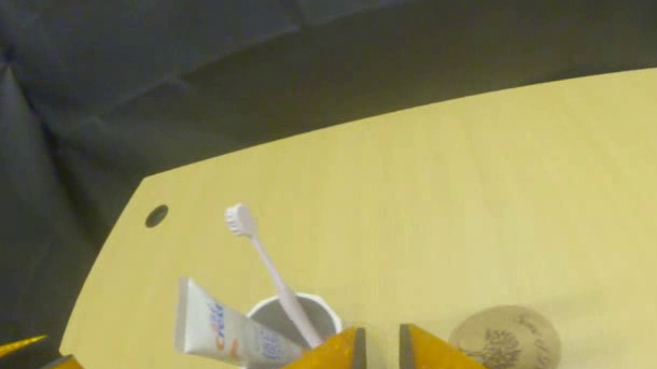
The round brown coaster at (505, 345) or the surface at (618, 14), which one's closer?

the round brown coaster at (505, 345)

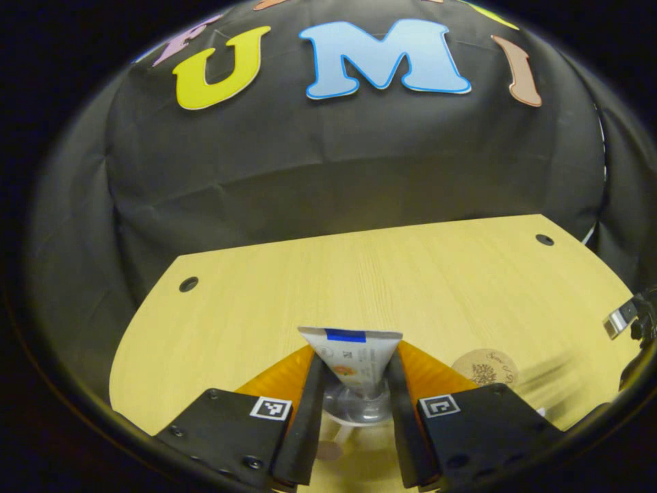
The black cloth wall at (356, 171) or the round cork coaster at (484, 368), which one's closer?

the round cork coaster

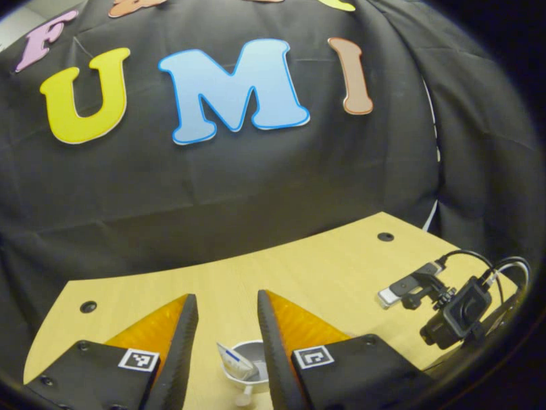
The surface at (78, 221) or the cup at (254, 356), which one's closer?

the cup at (254, 356)

